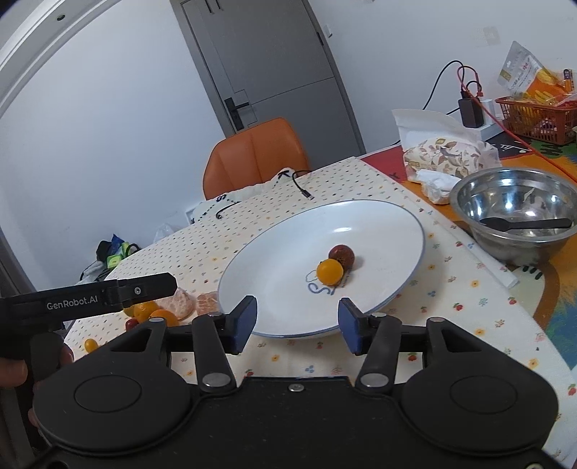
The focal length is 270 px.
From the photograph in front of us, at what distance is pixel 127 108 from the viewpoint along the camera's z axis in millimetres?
1483

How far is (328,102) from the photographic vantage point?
1716 millimetres

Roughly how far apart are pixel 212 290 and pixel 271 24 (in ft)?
6.147

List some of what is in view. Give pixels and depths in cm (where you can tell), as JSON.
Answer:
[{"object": "snack bag", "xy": [447, 159], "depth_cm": 31.9}, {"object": "white plate", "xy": [281, 310], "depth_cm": 25.4}, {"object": "steel bowl", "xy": [519, 213], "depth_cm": 21.3}, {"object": "red basket", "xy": [537, 119]}, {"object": "yellow cherry tomato", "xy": [329, 272], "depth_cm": 24.8}]

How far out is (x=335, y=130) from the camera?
5.927 feet

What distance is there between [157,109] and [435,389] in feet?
6.636

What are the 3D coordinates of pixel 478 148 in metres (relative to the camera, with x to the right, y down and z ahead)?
(0.242, -0.120, 0.286)

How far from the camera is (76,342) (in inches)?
13.57

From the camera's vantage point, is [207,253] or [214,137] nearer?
[207,253]

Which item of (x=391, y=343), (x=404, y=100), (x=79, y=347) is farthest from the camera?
(x=404, y=100)

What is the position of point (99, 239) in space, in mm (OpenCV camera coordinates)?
(-1650, 9, 1814)

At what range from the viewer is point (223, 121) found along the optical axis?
5.441 feet

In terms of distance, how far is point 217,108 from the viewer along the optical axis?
63.50 inches

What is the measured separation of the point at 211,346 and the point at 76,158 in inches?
91.75

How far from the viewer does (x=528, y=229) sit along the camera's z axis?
19.3 cm

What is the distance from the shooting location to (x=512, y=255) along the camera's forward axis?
0.562 feet

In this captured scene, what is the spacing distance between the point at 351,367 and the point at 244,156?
104.2 centimetres

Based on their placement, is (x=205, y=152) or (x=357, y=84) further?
(x=205, y=152)
